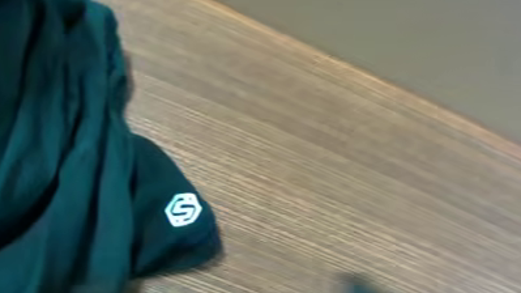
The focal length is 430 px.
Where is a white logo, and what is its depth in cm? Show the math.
Position in the image: (183, 209)
Edge pixels: (167, 217), (197, 201)
Size in pixels = sqrt((197 - 167)**2 + (217 - 201)**2) = 34 px
Physical size ~ 1.8 cm
Depth = focal length * physical size / size in pixels = 430 * 1.8 / 34 = 22.8 cm
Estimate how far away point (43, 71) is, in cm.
20.4
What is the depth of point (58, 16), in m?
0.242
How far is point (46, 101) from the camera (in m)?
0.195
